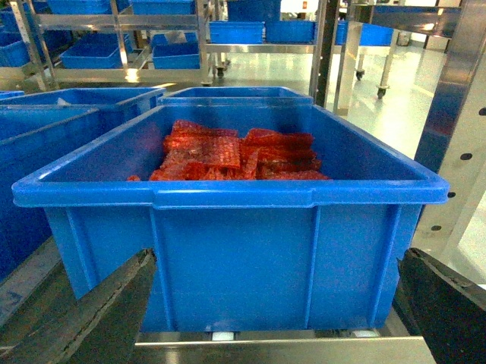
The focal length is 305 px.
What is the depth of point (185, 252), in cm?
26.2
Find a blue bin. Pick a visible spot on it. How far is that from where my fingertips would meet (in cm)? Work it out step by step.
Where the fingertips would meet: at (275, 257), depth ≈ 10.1 cm
Blue bin: at (228, 197), depth ≈ 22.8 cm
Forward = object depth − fingertip depth = 22.8 − 10.1 = 12.7 cm
Right of the fingertips ≈ -2.3 cm
Down from the fingertips ≈ -1.6 cm
Distance = √(forward² + right² + down²) = √(12.7² + (-2.3)² + (-1.6)²) = 13.0 cm
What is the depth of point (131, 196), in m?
0.23
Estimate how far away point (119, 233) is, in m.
0.26
